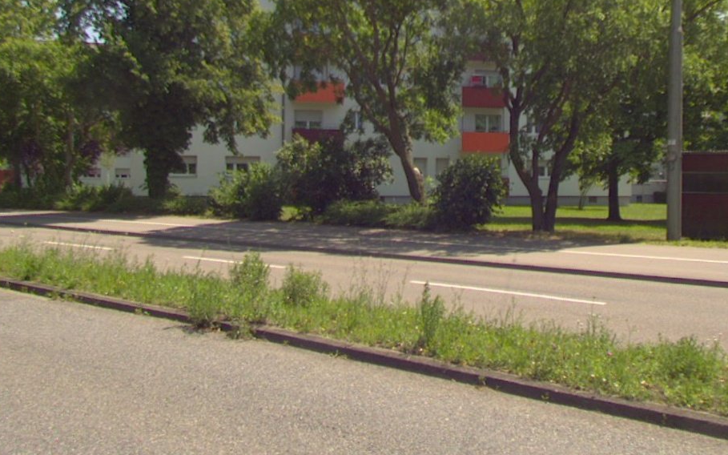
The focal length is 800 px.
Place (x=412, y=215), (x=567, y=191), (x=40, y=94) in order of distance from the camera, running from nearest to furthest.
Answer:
(x=412, y=215)
(x=40, y=94)
(x=567, y=191)

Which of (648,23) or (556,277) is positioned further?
(648,23)

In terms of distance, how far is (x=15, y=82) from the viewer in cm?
3749

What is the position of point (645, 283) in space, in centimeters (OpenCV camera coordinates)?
(356, 68, 999)

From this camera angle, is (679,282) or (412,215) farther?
(412,215)

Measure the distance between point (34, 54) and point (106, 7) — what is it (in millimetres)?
12671

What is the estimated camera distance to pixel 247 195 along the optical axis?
28.6 metres

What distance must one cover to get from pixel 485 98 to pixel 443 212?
92.4ft

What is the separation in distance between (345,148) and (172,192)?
26.8 ft

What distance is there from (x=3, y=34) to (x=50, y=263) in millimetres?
31234

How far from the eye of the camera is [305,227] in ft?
65.2

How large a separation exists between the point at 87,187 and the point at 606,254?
92.6 feet

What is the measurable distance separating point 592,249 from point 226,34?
829 inches

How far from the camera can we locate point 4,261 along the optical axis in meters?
10.7

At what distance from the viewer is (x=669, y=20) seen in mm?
20318

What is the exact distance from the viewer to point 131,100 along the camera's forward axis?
105ft

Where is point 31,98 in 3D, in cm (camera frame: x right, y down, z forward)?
(-1840, -703, 4479)

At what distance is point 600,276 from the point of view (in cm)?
1068

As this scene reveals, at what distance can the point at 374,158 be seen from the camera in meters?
27.4

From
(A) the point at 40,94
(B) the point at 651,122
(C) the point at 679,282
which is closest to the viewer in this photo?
(C) the point at 679,282

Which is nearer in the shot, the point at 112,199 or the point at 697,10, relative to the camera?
the point at 697,10

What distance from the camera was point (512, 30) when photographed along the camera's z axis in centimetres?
2039

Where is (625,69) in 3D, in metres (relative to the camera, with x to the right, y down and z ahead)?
(5.89, -3.45, 17.54)
